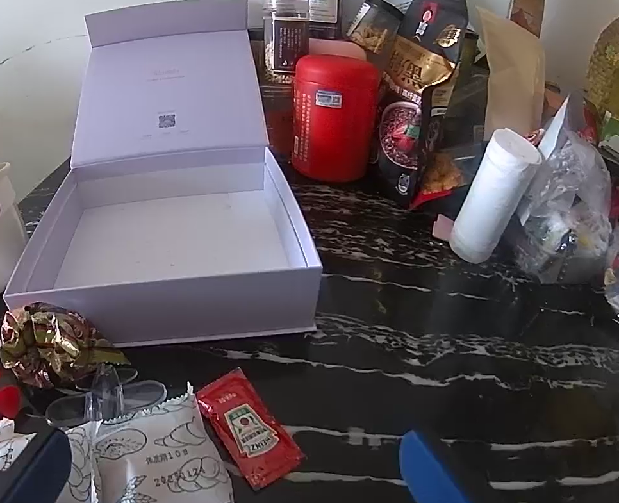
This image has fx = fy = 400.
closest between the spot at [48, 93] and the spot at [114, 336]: the spot at [114, 336]
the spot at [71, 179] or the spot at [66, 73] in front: the spot at [71, 179]
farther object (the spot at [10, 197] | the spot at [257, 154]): the spot at [257, 154]
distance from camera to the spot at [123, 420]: 17.8 cm
